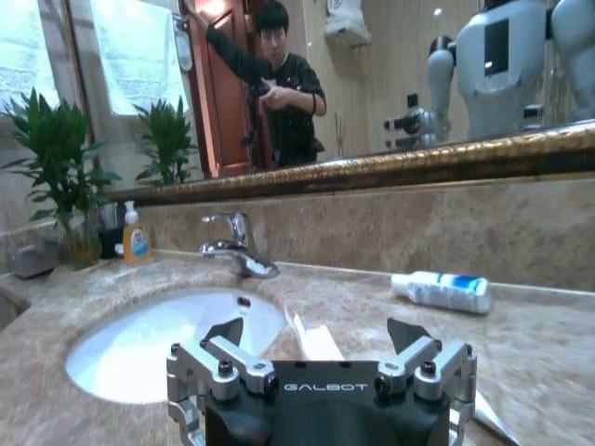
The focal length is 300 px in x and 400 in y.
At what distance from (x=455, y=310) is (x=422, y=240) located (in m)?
0.132

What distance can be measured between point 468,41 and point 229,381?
137.6cm

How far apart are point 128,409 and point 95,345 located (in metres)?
0.312

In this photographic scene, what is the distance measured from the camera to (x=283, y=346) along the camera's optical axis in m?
0.439

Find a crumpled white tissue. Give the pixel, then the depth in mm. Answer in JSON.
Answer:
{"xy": [311, 339], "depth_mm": 406}

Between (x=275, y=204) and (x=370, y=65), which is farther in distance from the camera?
(x=370, y=65)

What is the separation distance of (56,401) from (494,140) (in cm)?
68.4

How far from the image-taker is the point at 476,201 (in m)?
0.490

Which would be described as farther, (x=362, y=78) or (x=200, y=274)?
(x=362, y=78)

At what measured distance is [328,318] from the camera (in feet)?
1.617

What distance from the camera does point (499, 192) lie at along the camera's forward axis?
46.9 cm

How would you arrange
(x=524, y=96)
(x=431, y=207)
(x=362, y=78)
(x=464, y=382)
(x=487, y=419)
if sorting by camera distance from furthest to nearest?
(x=362, y=78) → (x=524, y=96) → (x=431, y=207) → (x=487, y=419) → (x=464, y=382)

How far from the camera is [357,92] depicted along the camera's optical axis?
291.6cm

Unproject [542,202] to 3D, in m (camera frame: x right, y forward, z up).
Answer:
(0.357, 0.439, 0.029)

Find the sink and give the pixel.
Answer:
(159, 339)

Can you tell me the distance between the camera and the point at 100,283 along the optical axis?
34.29 inches

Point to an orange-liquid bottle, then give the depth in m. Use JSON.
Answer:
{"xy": [137, 238], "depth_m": 1.042}

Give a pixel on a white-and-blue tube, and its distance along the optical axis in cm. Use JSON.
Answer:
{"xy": [442, 287], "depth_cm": 44.5}

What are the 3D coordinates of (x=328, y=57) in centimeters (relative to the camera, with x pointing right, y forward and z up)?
(23.8, 251.5, 107.4)

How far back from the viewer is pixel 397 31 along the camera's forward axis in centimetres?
282.5

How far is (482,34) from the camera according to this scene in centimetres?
111.8

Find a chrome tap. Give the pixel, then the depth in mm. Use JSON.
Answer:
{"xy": [236, 255], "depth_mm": 695}
